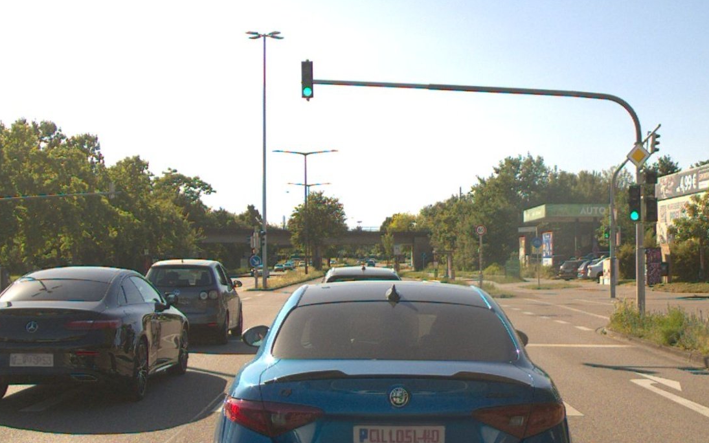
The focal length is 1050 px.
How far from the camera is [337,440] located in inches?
182

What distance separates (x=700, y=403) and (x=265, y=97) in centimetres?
5161

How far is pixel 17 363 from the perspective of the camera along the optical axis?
10714 millimetres

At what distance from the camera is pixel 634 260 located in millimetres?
61919

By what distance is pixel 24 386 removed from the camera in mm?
10744

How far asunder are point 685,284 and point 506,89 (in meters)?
31.2

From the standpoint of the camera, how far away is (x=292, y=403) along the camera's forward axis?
467 cm

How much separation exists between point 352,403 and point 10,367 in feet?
22.8

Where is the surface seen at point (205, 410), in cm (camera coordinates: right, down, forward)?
(-157, 190, 1099)

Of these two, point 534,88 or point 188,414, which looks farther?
point 534,88

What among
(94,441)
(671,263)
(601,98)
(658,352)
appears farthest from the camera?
(671,263)

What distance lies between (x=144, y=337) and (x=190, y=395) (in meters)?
0.86

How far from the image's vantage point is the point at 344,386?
15.2ft

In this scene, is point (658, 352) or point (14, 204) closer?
point (658, 352)

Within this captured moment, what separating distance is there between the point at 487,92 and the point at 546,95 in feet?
4.53

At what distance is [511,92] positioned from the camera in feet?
81.3

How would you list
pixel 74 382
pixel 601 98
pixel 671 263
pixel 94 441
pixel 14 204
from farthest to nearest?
pixel 14 204, pixel 671 263, pixel 601 98, pixel 74 382, pixel 94 441

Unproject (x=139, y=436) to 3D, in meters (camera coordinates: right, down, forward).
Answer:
(-1.91, 1.83, 9.34)

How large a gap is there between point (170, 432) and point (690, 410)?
5.66 meters

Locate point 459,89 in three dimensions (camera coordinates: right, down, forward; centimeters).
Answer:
(249, -297, 2476)

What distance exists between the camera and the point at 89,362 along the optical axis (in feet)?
35.2

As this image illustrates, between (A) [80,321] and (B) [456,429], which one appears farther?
(A) [80,321]

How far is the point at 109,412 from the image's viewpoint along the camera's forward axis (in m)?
11.0
